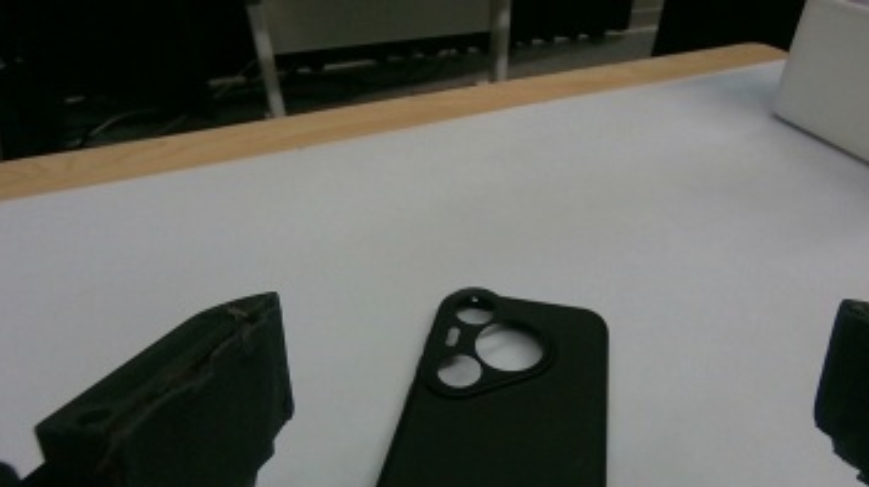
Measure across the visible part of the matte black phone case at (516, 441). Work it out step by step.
Actual size ≈ 7.6 cm
Edges: (394, 441), (605, 441)
Apparent size = 605 - 394 = 211 px
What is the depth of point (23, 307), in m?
0.240
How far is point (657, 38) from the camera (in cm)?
158.4
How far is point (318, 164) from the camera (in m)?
0.349
